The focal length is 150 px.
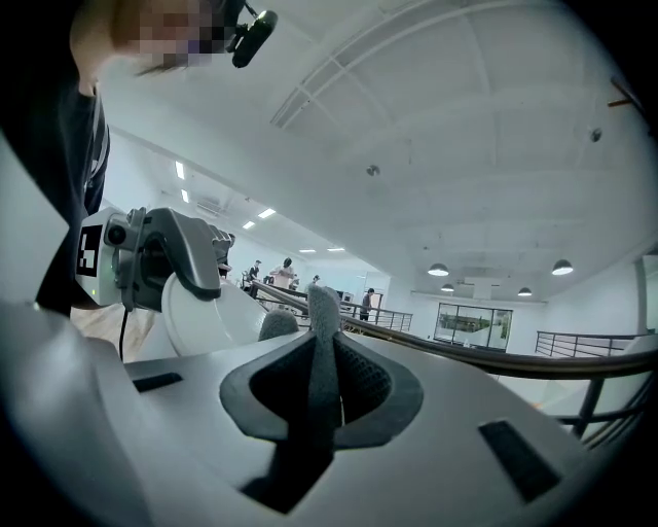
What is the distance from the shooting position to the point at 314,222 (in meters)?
2.812

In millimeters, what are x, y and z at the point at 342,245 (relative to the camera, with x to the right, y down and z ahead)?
(400, -259, 3345)

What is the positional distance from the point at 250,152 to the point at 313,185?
46.90 inches

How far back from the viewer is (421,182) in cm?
272.3

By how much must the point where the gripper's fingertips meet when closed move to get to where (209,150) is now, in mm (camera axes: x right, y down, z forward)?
(-1527, -1475, 1442)

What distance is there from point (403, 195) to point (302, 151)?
238.2 cm

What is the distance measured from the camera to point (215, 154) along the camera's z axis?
1.610m

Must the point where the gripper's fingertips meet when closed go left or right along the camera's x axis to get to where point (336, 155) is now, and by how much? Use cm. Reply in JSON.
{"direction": "right", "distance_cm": 24.8}

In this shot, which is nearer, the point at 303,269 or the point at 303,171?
the point at 303,171

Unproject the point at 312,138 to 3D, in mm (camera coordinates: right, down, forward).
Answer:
(-222, -2146, 2408)

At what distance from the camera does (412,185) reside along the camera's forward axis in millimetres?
2876

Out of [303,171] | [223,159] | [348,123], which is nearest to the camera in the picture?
[223,159]

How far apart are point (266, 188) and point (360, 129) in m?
1.782

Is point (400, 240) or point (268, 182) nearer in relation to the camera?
point (268, 182)

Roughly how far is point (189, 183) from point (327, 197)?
17.568ft

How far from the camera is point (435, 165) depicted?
221.8 cm

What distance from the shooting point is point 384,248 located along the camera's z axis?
431.7 centimetres

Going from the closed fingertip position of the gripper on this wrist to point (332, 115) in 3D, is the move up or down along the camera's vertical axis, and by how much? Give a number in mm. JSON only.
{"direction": "up", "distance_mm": 2230}

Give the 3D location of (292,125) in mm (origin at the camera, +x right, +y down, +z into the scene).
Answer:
(-543, -2259, 2160)

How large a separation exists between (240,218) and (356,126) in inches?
206.61

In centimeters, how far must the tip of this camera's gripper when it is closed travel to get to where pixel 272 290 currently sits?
164.5

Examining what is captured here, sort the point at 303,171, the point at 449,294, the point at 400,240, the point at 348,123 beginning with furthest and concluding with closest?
the point at 449,294, the point at 400,240, the point at 303,171, the point at 348,123

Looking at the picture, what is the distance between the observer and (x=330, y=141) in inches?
95.51

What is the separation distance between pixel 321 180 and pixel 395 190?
1.717 m

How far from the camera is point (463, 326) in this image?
509.7 centimetres

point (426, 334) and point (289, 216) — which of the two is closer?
point (289, 216)

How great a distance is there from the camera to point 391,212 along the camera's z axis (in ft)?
12.861
